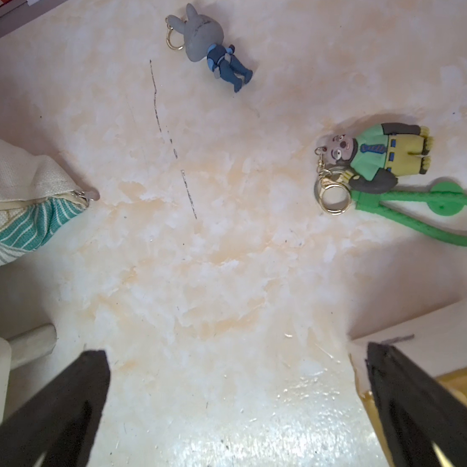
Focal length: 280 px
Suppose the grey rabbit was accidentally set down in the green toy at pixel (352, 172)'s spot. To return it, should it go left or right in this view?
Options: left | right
left
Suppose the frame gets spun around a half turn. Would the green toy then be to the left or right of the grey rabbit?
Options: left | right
left
